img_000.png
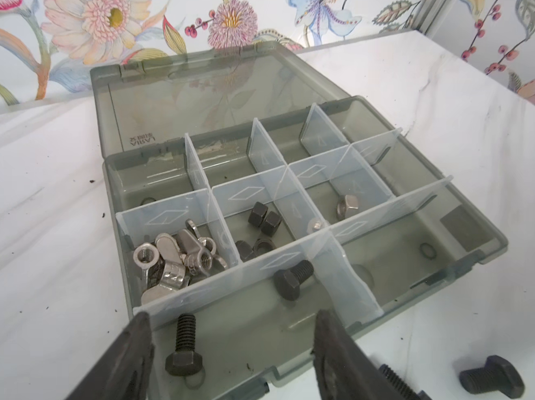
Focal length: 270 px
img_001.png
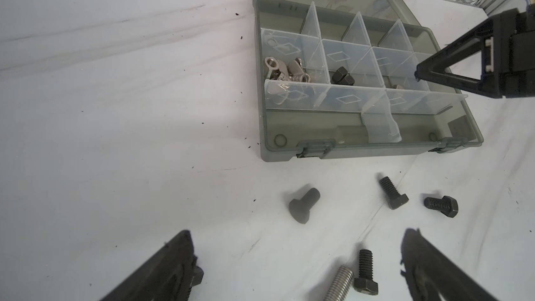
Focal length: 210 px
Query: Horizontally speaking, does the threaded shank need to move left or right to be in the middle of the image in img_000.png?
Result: right
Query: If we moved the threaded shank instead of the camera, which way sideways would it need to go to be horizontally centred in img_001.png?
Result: left
